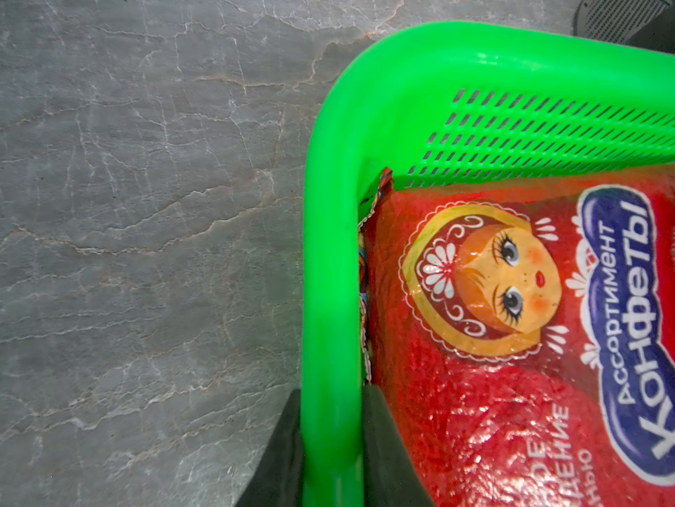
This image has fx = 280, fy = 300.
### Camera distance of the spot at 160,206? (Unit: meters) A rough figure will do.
Its depth is about 0.17 m.

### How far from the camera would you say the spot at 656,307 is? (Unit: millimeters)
The camera is 139 mm from the spot at 656,307.

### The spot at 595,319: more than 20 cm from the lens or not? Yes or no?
No

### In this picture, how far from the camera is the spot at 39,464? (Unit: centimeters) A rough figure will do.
13 cm from the camera.

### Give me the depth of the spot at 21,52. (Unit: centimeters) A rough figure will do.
The spot at 21,52 sits about 17 cm away.

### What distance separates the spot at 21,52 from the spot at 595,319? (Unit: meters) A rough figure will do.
Best guess: 0.34 m.

